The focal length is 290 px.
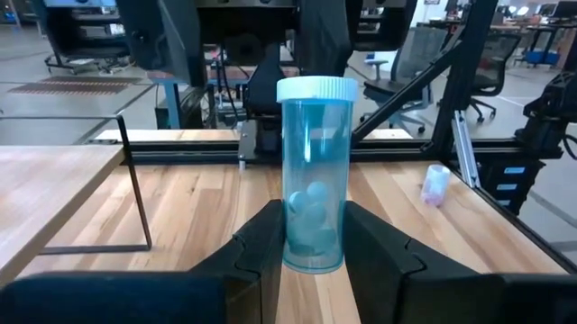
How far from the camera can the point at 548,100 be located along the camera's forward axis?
590mm

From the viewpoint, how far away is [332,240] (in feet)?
0.318

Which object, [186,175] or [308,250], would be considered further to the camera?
[186,175]

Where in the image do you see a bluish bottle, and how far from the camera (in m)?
[314,180], 0.095 m

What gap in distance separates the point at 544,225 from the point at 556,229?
5.8cm

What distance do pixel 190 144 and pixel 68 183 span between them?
1.255 ft

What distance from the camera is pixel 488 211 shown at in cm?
46.7

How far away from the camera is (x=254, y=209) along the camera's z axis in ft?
1.505

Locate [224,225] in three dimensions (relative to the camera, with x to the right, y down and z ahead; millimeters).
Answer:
(-94, 88, 422)

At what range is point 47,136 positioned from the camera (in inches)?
104.57

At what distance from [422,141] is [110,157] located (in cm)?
59.3

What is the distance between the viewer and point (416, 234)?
1.359 feet

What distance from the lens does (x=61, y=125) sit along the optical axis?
288.5 cm

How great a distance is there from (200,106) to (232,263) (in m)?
2.433

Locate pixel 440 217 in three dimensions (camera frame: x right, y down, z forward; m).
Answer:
(0.233, 0.083, 0.452)

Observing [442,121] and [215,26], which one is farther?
[442,121]

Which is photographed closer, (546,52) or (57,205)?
(57,205)

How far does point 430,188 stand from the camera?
470mm
